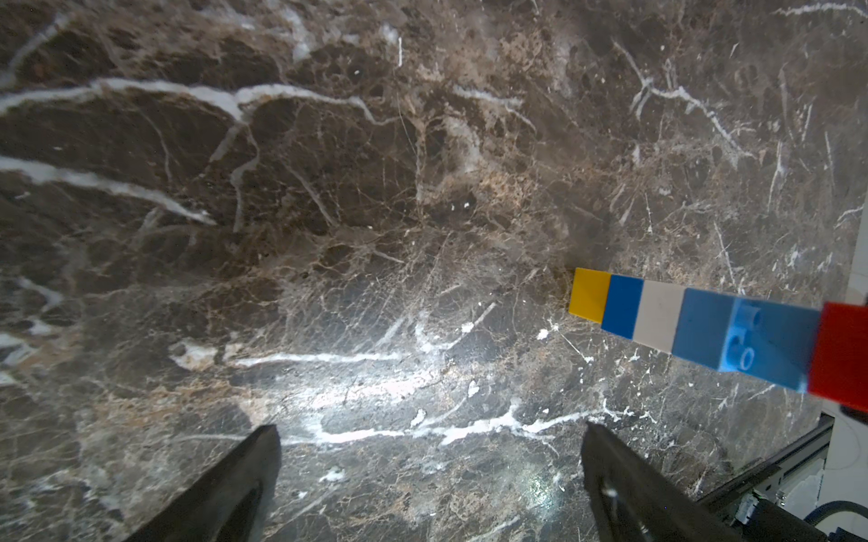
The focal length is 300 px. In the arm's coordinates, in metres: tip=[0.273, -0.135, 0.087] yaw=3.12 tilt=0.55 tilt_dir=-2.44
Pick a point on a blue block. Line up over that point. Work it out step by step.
Blue block: pixel (625, 287)
Where the gripper would land: (371, 355)
Gap right in the picture: about 0.134 m
Gap up in the picture: about 0.033 m
Picture right, in the arm's axes = (cos(yaw), sin(yaw)) = (cos(3.12), sin(3.12)) = (-1.000, 0.022)
Picture up, in the arm's axes = (-sin(yaw), cos(yaw)) = (-0.022, -1.000)
Move = gap right * picture right + gap up * picture up = 0.134 * (-1.000, 0.022) + 0.033 * (-0.022, -1.000) = (-0.135, -0.030) m
New position = tip + move = (0.273, -0.135) + (-0.135, -0.030) = (0.138, -0.165) m
Distance to move = sqrt((-0.135)^2 + (-0.030)^2) = 0.138 m
Lined up before moving (within 0.02 m)? 0.138 >= 0.02, so no
